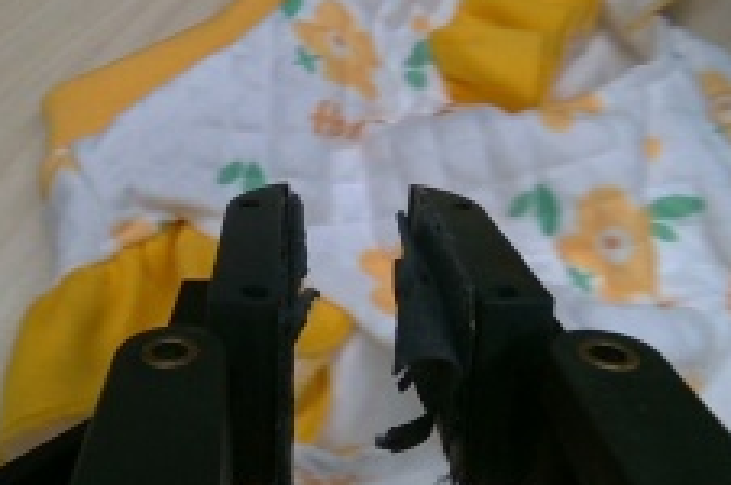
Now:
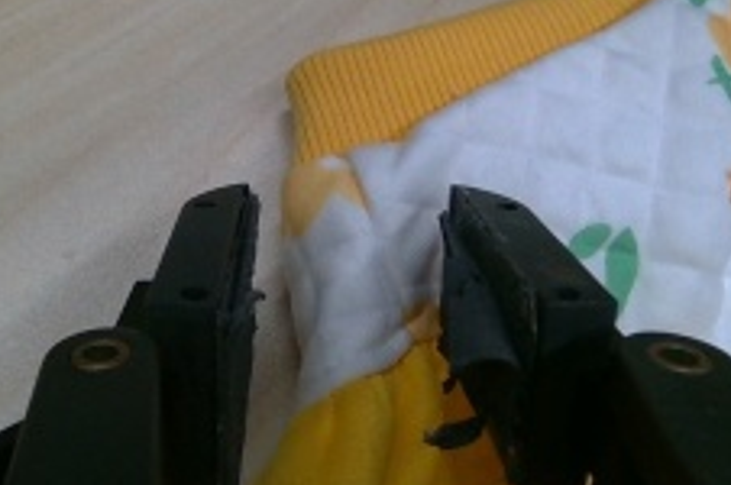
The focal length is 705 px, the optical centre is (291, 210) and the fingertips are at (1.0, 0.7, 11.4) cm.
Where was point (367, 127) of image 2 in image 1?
[83, 126]
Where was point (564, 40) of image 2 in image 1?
[207, 52]
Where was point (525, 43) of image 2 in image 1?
[185, 58]
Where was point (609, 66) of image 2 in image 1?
[233, 63]
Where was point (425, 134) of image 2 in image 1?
[116, 125]
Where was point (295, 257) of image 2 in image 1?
[46, 213]
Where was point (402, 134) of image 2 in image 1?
[103, 127]
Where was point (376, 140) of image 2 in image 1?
[87, 133]
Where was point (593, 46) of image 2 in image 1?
[222, 53]
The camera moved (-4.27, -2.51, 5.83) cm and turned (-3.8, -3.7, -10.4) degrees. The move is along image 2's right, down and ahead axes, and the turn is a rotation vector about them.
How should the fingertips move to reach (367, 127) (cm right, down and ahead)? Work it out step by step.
Match in image 1: (83, 126)
Lens distortion: small
Corrected for the turn = (83, 126) rotated by (3.8, 3.7, 10.4) degrees = (152, 48)
Parallax in x = 152 - 367 = -215 px
Pixels from centre = 152 - 291 = -139 px
Depth = (focal length * move right - pixels from centre * move ahead) / parallax = (705 * (-4.27) - (-139) * 5.83) / (-215) = (-3010.35 - (-810.37)) / (-215) = -2199.98 / (-215) = 10.2 cm
Right of the camera = (x - centre x) * depth / focal length = (367 - 291) * 10.2 / 705 = 1.1 cm
Down from the camera = (y - centre y) * depth / focal length = (127 - 210) * 10.2 / 705 = -1.2 cm
From the fingertips = (right, down, depth) - fingertips = (1.1, -1.2, 10.2) - (1.0, 0.7, 11.4) = (0.1, -1.9, -1.2) cm
Between the fingers? no
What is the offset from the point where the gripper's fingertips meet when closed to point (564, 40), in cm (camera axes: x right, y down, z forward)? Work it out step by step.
Match in image 1: (207, 52)
Lens distortion: small
Corrected for the turn = (207, 52) rotated by (3.8, 3.7, 10.4) degrees = (286, -6)
Parallax in x = 286 - 564 = -278 px
Pixels from centre = 286 - 291 = -5 px
Depth = (focal length * move right - pixels from centre * move ahead) / parallax = (705 * (-4.27) - (-5) * 5.83) / (-278) = (-3010.35 - (-29.15)) / (-278) = -2981.2 / (-278) = 10.7 cm
Right of the camera = (x - centre x) * depth / focal length = (564 - 291) * 10.7 / 705 = 4.1 cm
Down from the camera = (y - centre y) * depth / focal length = (40 - 210) * 10.7 / 705 = -2.6 cm
From the fingertips = (right, down, depth) - fingertips = (4.1, -2.6, 10.7) - (1.0, 0.7, 11.4) = (3.1, -3.3, -0.7) cm
Between the fingers? no
